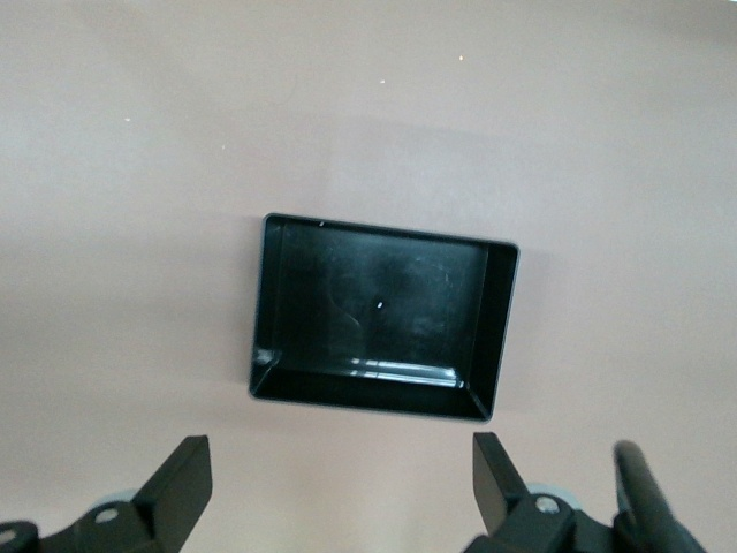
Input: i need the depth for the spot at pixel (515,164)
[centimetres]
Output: Approximately 62.3 centimetres.
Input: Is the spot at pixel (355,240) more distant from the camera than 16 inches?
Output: Yes.
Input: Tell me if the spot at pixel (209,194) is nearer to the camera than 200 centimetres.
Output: Yes.
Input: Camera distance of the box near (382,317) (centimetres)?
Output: Looks like 65.6 centimetres.
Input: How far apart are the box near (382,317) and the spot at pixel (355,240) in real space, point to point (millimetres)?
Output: Just about 120 millimetres.
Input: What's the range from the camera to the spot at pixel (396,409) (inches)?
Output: Around 24.8 inches.
